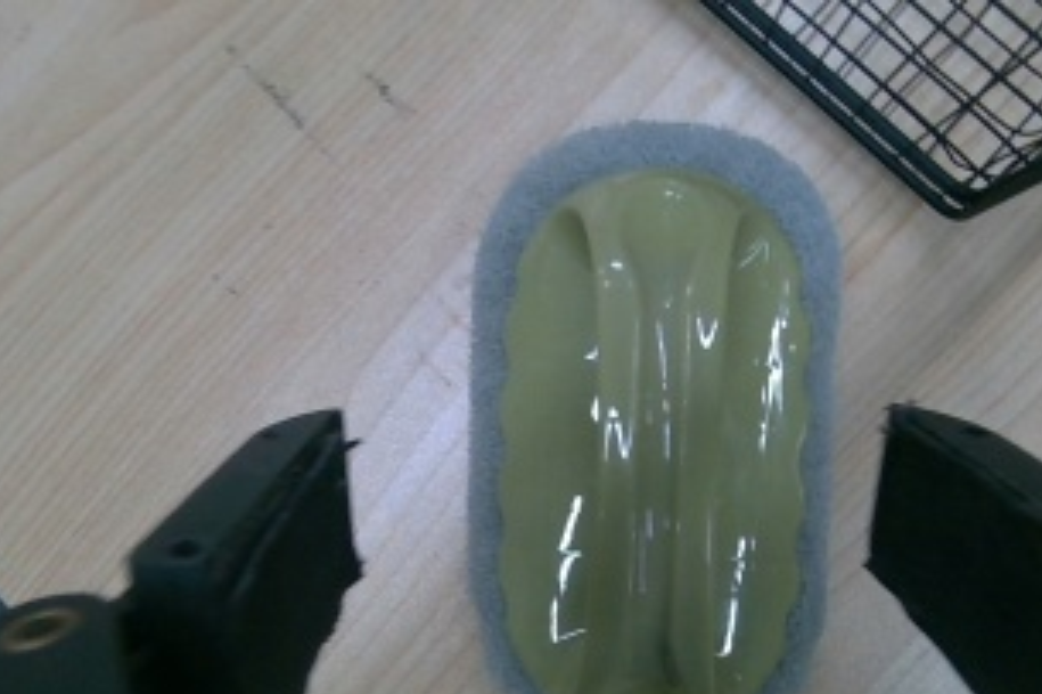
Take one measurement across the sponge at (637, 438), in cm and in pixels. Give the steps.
Actual size ~ 8.1 cm
Edge pixels: (474, 435), (829, 442)
Size in pixels = sqrt((829 - 474)**2 + (442 - 435)**2) = 355 px
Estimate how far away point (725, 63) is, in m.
0.17
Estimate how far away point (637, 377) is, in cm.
13.6
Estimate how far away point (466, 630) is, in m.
0.18
